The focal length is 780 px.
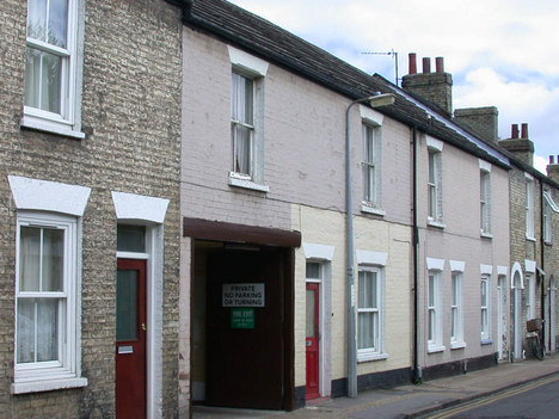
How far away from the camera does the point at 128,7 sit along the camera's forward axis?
36.2ft

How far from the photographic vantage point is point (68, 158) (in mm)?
9905

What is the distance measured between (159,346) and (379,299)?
25.5ft

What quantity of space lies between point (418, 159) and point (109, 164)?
11.0 metres

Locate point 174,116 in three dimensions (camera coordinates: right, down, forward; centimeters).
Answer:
(-156, -139, 1176)

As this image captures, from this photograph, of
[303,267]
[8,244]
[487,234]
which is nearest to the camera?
[8,244]

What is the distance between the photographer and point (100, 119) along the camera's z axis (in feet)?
34.2

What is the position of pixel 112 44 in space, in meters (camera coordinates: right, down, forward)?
(-2.27, -2.25, 10.75)

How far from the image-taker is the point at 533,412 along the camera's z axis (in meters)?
14.0

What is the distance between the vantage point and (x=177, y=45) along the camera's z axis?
11.9 m

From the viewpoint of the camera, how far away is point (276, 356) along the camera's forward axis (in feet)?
46.5

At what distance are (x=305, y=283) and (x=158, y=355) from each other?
14.5 feet

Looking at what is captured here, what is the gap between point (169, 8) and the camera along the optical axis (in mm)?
11773

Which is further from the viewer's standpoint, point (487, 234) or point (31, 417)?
point (487, 234)

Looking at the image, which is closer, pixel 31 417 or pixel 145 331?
pixel 31 417

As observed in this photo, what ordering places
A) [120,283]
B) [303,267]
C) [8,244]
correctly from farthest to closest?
1. [303,267]
2. [120,283]
3. [8,244]

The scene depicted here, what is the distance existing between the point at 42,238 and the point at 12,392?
1.93 metres

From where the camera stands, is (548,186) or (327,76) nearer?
(327,76)

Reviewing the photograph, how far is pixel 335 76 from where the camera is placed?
17.1m

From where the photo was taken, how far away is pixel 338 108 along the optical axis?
16418mm

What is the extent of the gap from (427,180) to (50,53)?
1238 cm

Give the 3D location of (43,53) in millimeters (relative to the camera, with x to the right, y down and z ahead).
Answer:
(-3004, -1991, 10000)

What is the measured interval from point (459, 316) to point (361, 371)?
251 inches
